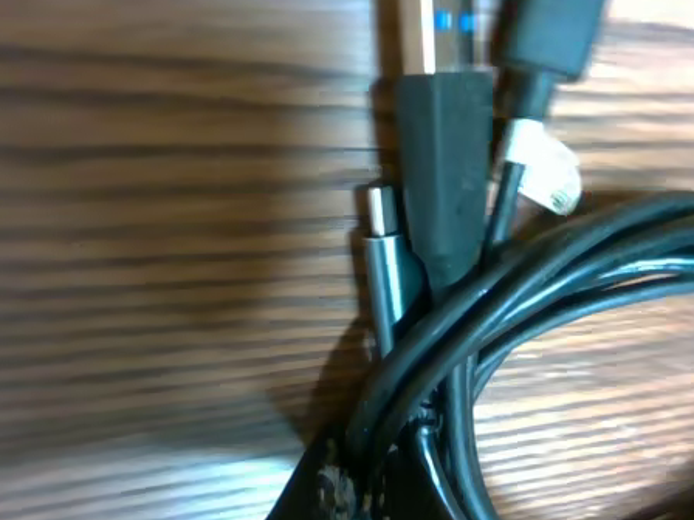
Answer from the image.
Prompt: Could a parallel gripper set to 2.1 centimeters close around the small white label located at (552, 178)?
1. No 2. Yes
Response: 2

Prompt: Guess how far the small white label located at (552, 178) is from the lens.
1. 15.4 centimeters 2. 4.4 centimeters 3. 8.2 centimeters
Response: 3

